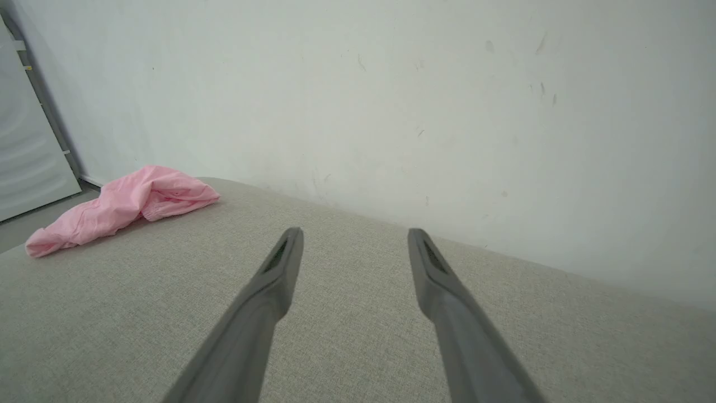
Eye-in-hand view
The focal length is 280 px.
Find the garment. Give the pixel, then the depth in centimetres.
[119, 206], 38.2 centimeters
camera to the spot at pixel [47, 281] distance pls
(Unit: centimetres) Just the number.
30.8
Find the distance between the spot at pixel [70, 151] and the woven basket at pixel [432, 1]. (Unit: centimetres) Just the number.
Woven basket not visible.
